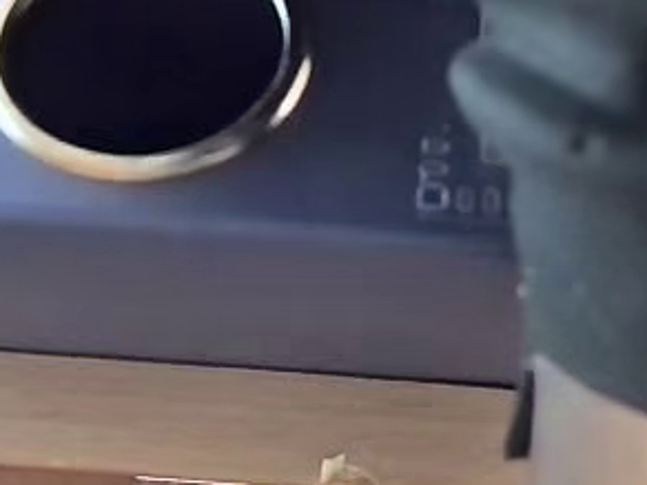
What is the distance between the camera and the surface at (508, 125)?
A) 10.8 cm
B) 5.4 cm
B) 5.4 cm

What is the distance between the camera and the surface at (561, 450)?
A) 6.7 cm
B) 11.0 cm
A) 6.7 cm

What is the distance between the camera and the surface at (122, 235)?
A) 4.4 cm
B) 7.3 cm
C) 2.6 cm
B) 7.3 cm

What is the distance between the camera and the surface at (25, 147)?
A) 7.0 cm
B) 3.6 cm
A) 7.0 cm

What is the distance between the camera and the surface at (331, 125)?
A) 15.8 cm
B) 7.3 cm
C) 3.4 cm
B) 7.3 cm

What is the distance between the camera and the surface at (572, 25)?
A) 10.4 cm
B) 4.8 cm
B) 4.8 cm

